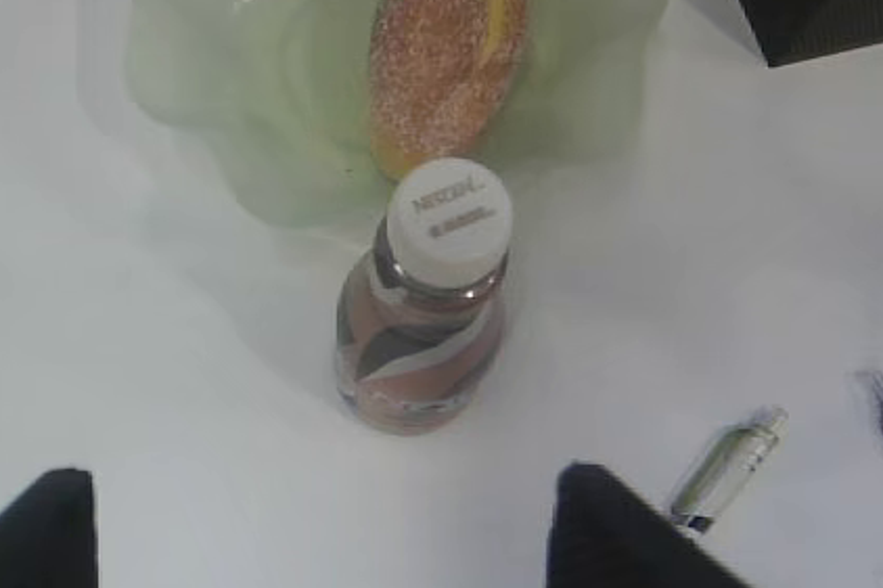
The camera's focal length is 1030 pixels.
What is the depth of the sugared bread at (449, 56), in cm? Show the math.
Actual size ~ 5.7 cm
Edge pixels: (371, 41), (515, 70)
Apparent size = sqrt((515 - 371)**2 + (70 - 41)**2) = 147 px
Depth = focal length * actual size / apparent size = 1030 * 5.7 / 147 = 39.9 cm
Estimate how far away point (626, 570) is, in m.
0.094
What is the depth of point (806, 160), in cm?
44.6
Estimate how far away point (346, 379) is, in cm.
37.0
